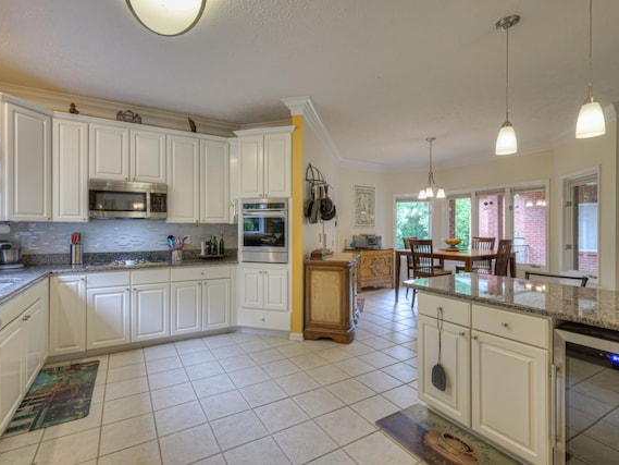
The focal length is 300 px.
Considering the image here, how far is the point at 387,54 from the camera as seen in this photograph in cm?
246

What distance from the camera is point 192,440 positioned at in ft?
5.89

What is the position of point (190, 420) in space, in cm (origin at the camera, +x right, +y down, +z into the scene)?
(-79, 125, 197)

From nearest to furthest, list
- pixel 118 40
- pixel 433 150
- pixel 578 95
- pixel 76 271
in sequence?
pixel 118 40 < pixel 76 271 < pixel 578 95 < pixel 433 150

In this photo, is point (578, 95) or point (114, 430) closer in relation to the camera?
point (114, 430)

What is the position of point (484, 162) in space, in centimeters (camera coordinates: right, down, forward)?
(325, -130, 576)

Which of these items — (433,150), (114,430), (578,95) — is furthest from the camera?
(433,150)

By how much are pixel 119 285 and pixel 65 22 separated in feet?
7.23

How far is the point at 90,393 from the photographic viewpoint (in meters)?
2.24

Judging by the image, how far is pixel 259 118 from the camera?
389 cm

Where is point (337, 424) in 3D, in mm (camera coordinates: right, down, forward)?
(181, 1258, 1990)

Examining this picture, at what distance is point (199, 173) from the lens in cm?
359

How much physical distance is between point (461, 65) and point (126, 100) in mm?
3423

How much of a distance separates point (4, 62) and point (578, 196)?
23.0 ft

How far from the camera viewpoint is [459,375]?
6.20 ft

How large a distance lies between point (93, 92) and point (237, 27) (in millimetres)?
2001

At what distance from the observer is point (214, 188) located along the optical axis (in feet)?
12.0

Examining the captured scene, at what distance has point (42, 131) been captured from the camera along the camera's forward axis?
2.78 metres

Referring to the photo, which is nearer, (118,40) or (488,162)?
(118,40)

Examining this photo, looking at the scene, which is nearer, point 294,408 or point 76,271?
point 294,408

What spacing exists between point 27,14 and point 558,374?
3769 millimetres

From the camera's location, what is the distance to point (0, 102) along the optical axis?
2.45m

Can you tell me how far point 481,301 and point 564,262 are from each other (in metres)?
4.23
